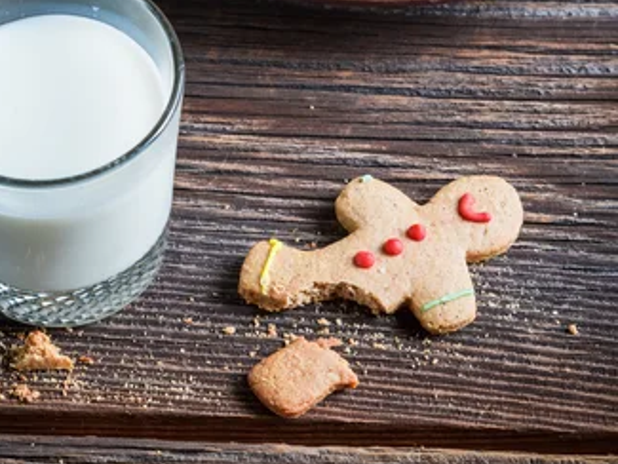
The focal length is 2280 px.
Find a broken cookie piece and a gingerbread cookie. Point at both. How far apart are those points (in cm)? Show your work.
Broken cookie piece: pixel (301, 377), depth ≈ 67.1 cm
Gingerbread cookie: pixel (394, 251), depth ≈ 68.6 cm
Difference across the image ≈ 4.5 cm
Depth difference = 68.6 - 67.1 = 1.5 cm
Straight-line distance = √(difference across the image² + depth difference²) = √(4.5² + 1.5²) = 4.7 cm
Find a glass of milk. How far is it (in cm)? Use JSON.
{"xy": [50, 141], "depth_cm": 64.8}
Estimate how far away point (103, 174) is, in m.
0.62
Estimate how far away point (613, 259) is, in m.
0.70
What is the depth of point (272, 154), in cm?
72.7
